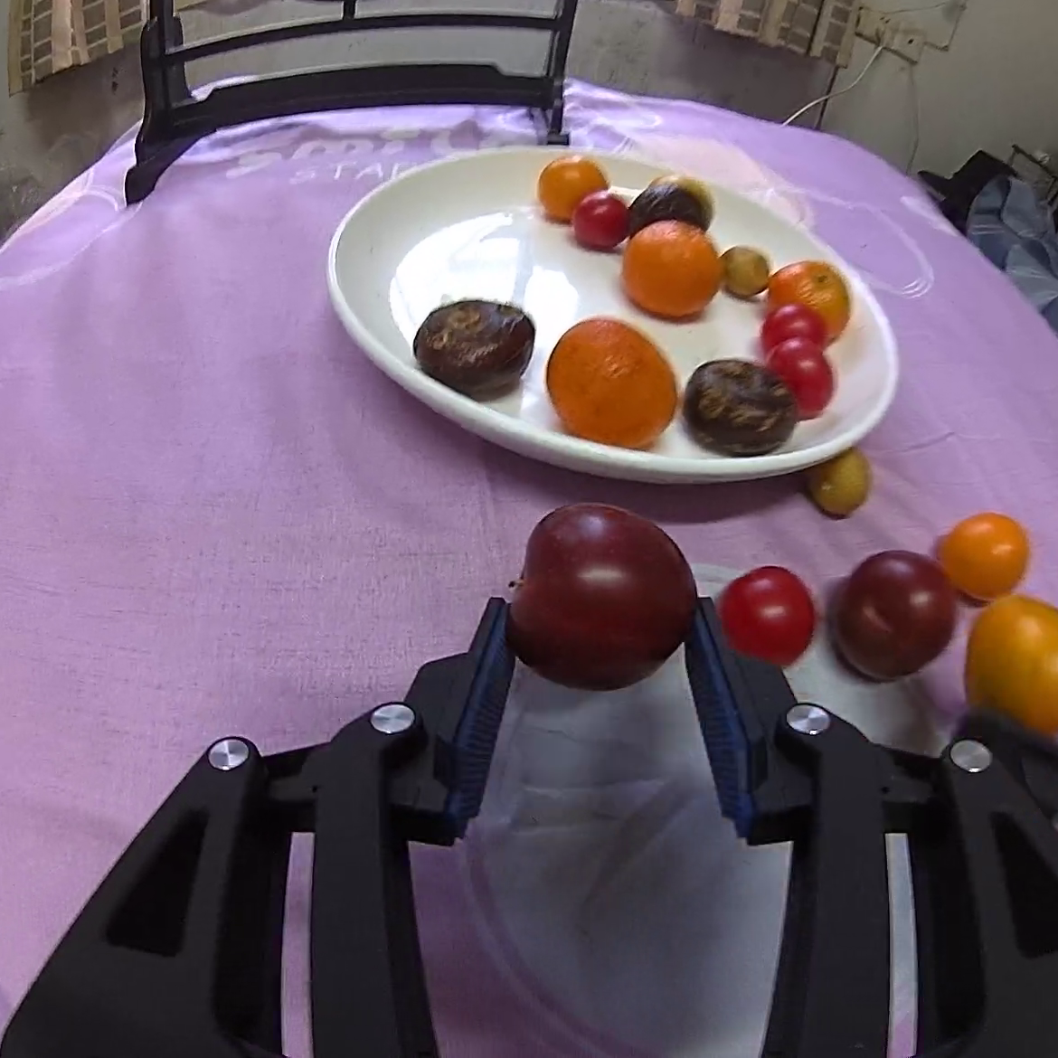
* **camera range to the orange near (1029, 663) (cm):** 9.4
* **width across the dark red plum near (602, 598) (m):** 0.035
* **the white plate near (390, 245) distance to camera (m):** 0.230
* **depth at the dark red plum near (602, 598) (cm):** 9.9
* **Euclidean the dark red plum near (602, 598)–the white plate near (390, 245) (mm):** 209
